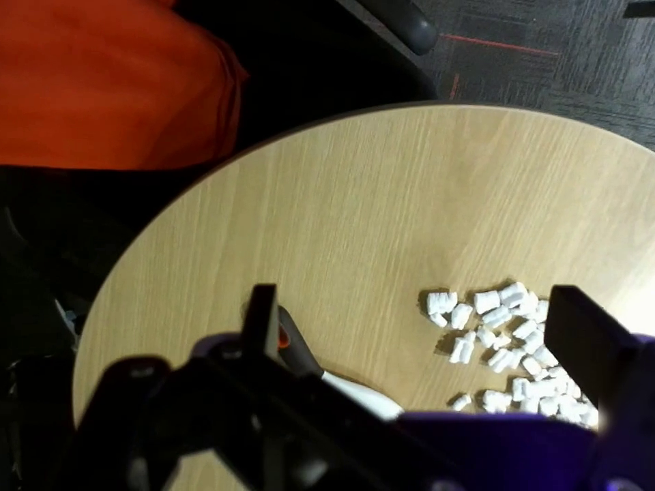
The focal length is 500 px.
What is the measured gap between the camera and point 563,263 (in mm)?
557

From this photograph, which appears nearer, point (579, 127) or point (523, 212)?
point (579, 127)

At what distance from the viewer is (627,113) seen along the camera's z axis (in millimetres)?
1293

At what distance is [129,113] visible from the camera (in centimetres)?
48.5

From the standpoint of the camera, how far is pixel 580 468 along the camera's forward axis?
0.083 metres

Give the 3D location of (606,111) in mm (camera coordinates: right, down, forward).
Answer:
(710, -341, 1293)

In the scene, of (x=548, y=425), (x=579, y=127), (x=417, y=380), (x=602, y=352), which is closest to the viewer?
(x=548, y=425)

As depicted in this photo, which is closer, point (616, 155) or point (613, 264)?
point (616, 155)

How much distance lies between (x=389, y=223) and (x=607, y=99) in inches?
40.94

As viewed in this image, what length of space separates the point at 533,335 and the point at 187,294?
16.02 inches

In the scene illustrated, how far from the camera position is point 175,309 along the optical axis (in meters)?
0.583

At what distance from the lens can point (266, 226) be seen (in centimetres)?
53.8

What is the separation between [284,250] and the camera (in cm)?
55.1

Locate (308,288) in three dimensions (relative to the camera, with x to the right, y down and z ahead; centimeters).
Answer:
(-2.2, 5.0, 57.1)

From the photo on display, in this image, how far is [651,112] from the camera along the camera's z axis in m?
1.291

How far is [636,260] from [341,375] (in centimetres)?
35.9

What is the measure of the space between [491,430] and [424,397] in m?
0.576

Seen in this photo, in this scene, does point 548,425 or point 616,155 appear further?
point 616,155

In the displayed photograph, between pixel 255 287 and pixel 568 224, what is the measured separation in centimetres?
47.9

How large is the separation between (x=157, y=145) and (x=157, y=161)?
1.9 cm

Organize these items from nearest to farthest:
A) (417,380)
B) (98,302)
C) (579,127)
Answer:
(579,127)
(98,302)
(417,380)

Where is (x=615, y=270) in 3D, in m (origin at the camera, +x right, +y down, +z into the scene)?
(0.318, 0.028, 0.561)

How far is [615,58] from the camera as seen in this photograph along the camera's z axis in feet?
4.080
